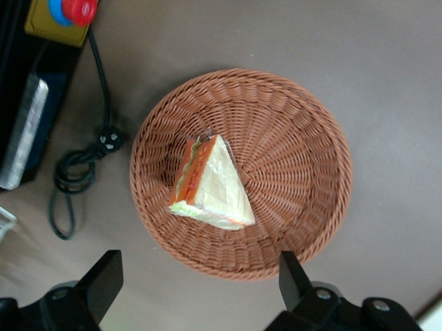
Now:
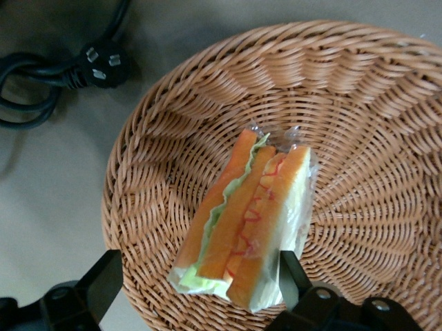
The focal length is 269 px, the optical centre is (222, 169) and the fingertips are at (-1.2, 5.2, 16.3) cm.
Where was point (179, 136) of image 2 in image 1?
[160, 158]
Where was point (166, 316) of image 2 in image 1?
[170, 241]
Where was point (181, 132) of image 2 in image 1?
[159, 155]
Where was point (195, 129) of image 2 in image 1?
[166, 151]
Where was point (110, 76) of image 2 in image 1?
[115, 145]
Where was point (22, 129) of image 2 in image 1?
[83, 192]
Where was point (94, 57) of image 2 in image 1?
[104, 139]
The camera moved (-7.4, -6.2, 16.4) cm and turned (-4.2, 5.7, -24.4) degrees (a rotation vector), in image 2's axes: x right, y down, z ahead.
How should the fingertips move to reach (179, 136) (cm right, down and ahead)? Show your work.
In image 1: (160, 158)
Lens distortion: small
Without the rotation = (160, 158) rotated by (4.2, -5.7, 24.4) degrees = (146, 107)
Shift in x = 146 - 179 = -33 px
Pixels from centre = 146 - 222 = -76 px
Depth = (focal length * move right - pixels from centre * move ahead) / shift = (269 * (-7.4) - (-76) * 16.4) / (-33) = (-1990.6 - (-1246.4)) / (-33) = -744.2 / (-33) = 22.6 cm
Right of the camera = (x - centre x) * depth / focal length = (179 - 222) * 22.6 / 269 = -3.6 cm
Down from the camera = (y - centre y) * depth / focal length = (136 - 169) * 22.6 / 269 = -2.8 cm
Offset = (right, down, depth) - fingertips = (-3.6, -2.8, 22.6) - (-1.2, 5.2, 16.3) = (-2.4, -8.0, 6.3) cm
Would closing now pinch that exact spot? no
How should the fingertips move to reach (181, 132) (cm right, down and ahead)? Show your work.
In image 1: (159, 155)
Lens distortion: small
Without the rotation = (159, 155) rotated by (4.2, -5.7, 24.4) degrees = (146, 103)
Shift in x = 146 - 181 = -35 px
Pixels from centre = 146 - 222 = -76 px
Depth = (focal length * move right - pixels from centre * move ahead) / shift = (269 * (-7.4) - (-76) * 16.4) / (-35) = (-1990.6 - (-1246.4)) / (-35) = -744.2 / (-35) = 21.3 cm
Right of the camera = (x - centre x) * depth / focal length = (181 - 222) * 21.3 / 269 = -3.2 cm
Down from the camera = (y - centre y) * depth / focal length = (132 - 169) * 21.3 / 269 = -2.9 cm
Offset = (right, down, depth) - fingertips = (-3.2, -2.9, 21.3) - (-1.2, 5.2, 16.3) = (-2.0, -8.1, 5.0) cm
Would closing now pinch that exact spot? no
